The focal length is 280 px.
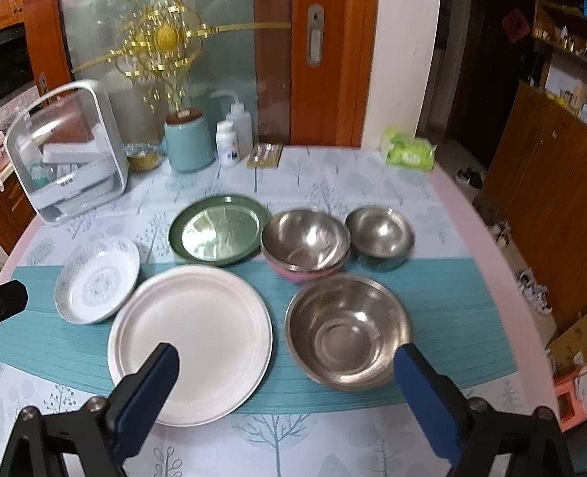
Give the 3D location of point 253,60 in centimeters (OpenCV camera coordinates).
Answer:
(-9.5, -44.4, 57.8)

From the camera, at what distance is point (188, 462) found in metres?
0.21

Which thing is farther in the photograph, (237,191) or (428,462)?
(237,191)

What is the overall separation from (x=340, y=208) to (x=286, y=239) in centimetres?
16.9

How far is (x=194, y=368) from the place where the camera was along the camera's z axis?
0.975 ft

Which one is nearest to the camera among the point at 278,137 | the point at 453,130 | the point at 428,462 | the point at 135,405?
the point at 135,405

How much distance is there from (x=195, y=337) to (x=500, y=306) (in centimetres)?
48.7

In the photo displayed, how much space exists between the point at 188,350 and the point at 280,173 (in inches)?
16.46

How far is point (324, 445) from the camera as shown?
0.24 metres

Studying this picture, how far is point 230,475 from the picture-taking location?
207 millimetres

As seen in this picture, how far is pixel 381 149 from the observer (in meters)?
0.69

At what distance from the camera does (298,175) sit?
0.60 metres

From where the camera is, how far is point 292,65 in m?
0.57

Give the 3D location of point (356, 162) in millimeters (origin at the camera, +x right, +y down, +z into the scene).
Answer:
(154, -187, 650)

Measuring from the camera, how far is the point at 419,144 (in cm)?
63.4

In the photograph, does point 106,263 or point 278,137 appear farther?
point 278,137

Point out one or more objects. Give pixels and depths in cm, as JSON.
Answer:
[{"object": "tabletop", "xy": [286, 467], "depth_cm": 21.9}, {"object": "large steel bowl", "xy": [347, 329], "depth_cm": 33.8}]

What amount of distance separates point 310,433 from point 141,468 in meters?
0.21
